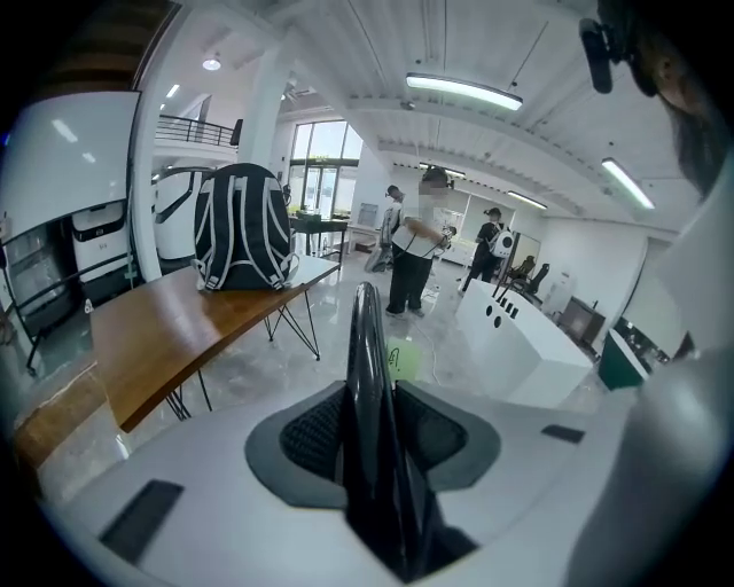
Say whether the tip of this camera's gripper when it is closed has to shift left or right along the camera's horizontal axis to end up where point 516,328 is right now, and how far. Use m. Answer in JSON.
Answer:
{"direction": "right", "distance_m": 1.098}

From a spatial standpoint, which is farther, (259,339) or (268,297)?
(259,339)

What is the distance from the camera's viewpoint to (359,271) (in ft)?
10.440

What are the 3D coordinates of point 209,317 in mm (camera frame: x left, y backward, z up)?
(440, -374, -60)

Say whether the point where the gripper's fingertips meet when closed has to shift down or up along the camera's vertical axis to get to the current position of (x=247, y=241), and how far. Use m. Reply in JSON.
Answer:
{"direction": "up", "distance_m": 0.216}

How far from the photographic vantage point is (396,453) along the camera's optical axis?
73 millimetres

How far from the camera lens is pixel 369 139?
3064 millimetres

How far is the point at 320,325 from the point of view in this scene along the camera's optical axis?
5.283 feet

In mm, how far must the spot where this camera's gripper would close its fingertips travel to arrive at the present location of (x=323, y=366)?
1226

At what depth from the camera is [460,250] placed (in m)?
4.648

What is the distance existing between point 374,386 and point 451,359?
166.4 centimetres

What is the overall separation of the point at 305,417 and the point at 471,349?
6.518 feet

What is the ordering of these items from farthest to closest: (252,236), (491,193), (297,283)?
1. (491,193)
2. (297,283)
3. (252,236)

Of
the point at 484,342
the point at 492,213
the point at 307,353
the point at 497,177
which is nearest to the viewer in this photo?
the point at 307,353

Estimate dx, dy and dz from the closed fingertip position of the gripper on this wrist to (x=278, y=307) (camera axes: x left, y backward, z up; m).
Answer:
(0.305, -0.414, 0.013)

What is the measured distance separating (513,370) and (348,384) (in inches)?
56.94

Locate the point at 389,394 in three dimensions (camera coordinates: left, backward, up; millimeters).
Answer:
(-11, -93, -59)

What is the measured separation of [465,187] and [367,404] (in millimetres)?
5708

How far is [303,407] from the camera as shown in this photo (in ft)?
0.212

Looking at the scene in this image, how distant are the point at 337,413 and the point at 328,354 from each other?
1319mm

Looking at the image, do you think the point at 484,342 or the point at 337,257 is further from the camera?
the point at 337,257

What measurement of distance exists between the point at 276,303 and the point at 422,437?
0.550m

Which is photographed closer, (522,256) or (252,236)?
(252,236)

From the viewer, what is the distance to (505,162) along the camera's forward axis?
254.8 centimetres

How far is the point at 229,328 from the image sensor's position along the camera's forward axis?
365 millimetres

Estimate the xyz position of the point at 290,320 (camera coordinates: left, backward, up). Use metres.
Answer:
(0.757, -1.568, -0.241)

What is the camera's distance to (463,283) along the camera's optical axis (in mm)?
3210
